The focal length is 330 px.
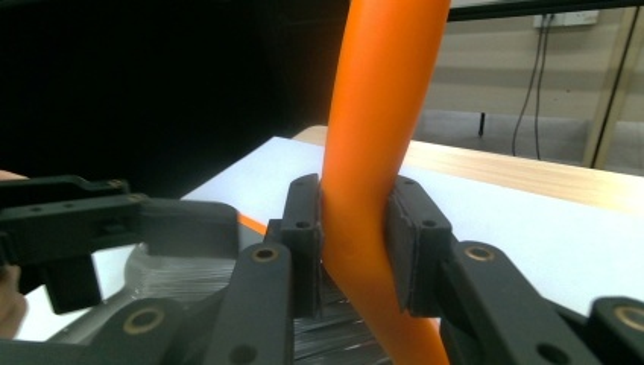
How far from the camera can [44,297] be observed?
0.382 meters

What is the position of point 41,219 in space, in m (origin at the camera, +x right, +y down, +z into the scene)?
(-0.100, 0.013, 0.117)

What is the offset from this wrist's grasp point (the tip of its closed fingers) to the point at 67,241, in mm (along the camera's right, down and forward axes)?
(-101, 13, 7)

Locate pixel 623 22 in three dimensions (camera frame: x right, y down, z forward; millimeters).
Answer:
(928, -493, 1007)

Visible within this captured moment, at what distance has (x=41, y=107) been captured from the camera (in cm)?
79.3

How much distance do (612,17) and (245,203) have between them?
127.5 cm

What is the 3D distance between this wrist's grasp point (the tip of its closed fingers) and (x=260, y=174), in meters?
0.418

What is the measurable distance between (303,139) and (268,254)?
0.568 m

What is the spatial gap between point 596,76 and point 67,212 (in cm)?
148.2

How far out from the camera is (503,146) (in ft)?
5.045

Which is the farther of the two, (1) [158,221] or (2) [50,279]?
(2) [50,279]

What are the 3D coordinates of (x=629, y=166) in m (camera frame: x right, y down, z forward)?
(1.193, -0.064, 1.264)

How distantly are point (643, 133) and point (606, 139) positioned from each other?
0.546 feet

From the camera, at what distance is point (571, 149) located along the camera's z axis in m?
1.351

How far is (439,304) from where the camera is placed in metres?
0.076

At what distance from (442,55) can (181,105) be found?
3.452 feet

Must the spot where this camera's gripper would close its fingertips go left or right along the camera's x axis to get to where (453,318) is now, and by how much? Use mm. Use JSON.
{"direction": "right", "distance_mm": 19}

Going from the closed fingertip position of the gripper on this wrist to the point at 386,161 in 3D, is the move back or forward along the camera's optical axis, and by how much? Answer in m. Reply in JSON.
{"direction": "back", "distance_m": 0.030}

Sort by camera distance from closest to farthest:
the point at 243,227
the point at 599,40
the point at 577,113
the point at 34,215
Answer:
the point at 34,215 → the point at 243,227 → the point at 599,40 → the point at 577,113

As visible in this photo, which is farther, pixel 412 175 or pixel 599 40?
pixel 599 40

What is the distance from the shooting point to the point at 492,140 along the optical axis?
5.240ft

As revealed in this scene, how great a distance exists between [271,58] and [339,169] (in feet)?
4.253

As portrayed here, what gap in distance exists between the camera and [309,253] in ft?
0.249

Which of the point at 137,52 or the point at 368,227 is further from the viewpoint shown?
the point at 137,52

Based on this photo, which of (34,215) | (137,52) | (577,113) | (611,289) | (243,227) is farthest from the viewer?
(577,113)

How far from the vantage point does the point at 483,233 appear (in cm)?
32.4

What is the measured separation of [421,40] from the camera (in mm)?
73
